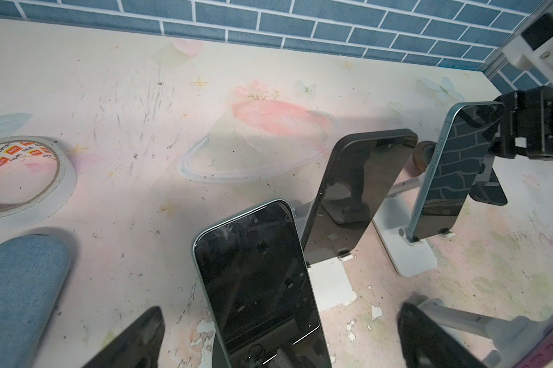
To centre the dark phone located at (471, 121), which direction would be counterproductive to pan, left or right? Return JSON. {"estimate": "left"}
If someone wants the gripper to back off from the dark phone, which way, right or left, should they move it in the camera's view? Return JSON. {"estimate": "left"}
